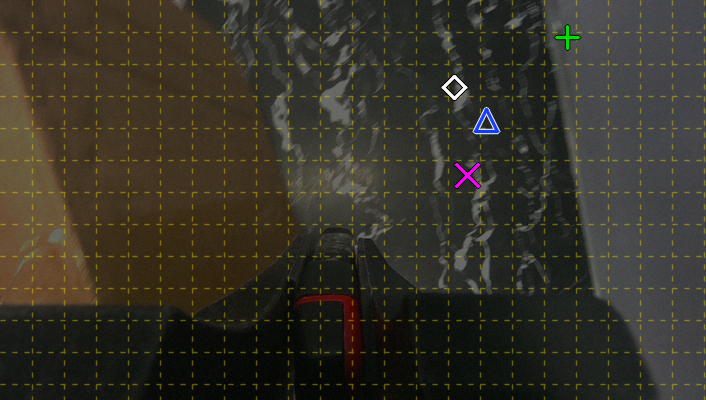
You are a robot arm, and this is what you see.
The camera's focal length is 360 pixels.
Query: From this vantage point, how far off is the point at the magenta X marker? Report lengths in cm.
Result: 35.9
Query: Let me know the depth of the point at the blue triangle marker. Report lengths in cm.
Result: 36.3
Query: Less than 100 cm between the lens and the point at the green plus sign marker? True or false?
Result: true
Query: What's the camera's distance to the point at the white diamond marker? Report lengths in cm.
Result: 35.9
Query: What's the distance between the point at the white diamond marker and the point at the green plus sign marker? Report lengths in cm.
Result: 14.3
